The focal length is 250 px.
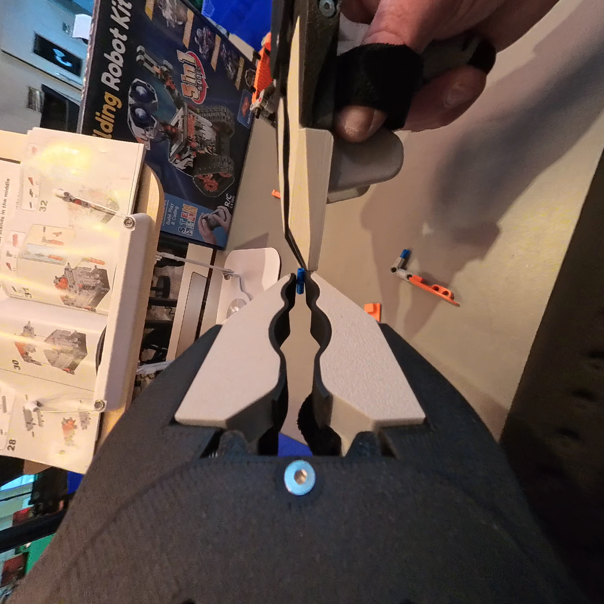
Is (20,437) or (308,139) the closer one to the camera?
(308,139)

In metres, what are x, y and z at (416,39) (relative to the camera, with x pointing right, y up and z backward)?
(0.046, 0.105, -0.101)

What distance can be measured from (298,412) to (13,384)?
12.47 inches

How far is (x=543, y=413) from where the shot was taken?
13.9 cm

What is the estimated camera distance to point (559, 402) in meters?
0.134

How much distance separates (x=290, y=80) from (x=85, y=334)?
290 mm

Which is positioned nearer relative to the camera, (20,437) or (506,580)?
(506,580)

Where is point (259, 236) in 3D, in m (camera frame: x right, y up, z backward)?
(-0.069, 0.105, -0.405)

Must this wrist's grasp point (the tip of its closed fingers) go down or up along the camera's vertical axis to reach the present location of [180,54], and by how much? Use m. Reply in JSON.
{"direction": "up", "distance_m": 0.337}

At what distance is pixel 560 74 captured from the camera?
163 millimetres

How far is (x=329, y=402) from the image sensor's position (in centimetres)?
6.9

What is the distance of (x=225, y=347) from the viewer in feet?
0.279

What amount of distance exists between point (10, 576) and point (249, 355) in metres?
5.809

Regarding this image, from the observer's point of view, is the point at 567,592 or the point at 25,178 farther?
the point at 25,178

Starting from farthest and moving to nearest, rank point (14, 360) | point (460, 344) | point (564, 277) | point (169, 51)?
point (169, 51) → point (14, 360) → point (460, 344) → point (564, 277)

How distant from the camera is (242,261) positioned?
1.407 feet

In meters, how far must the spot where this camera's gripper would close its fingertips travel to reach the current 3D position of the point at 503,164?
0.167

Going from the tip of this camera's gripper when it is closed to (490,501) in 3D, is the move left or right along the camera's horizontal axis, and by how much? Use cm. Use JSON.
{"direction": "right", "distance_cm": 3.6}

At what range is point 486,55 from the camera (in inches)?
4.82

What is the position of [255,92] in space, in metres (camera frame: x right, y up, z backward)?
(-0.047, 0.214, -0.259)

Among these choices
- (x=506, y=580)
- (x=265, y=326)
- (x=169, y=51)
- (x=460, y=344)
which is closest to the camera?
(x=506, y=580)

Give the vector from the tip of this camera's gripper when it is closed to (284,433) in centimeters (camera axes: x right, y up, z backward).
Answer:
(-2.2, -17.9, -16.2)

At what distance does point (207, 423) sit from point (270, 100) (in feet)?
0.978

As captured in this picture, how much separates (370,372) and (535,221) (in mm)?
174

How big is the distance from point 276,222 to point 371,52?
28.3 centimetres

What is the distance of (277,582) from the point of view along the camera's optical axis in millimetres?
38

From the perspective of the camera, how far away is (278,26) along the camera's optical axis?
4.82 inches
